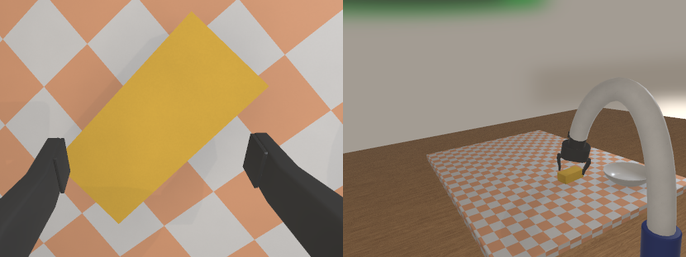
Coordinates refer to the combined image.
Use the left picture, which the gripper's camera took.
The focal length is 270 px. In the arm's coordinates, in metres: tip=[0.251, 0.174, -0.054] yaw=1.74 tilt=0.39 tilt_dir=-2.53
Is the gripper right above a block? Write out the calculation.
Block: pixel (161, 117)
Going straight down, the gripper lands at: (157, 150)
Offset right in the image ≈ 0.003 m
Offset up in the image ≈ 0.015 m
Image right, in the arm's axes = (cos(yaw), sin(yaw)) = (cos(1.74), sin(1.74)) = (-0.168, 0.986)
Image up, in the arm's axes = (-sin(yaw), cos(yaw)) = (-0.986, -0.168)
Move = offset right * image right + offset up * image up = 0.003 * (-0.168, 0.986) + 0.015 * (-0.986, -0.168) = (-0.015, 0.000) m
New position = tip + move = (0.251, 0.174) + (-0.015, 0.000) = (0.236, 0.174) m
Distance to move = sqrt((-0.015)^2 + 0.000^2) = 0.015 m
Lined up (within 0.02 m)? 0.015 < 0.02, so yes
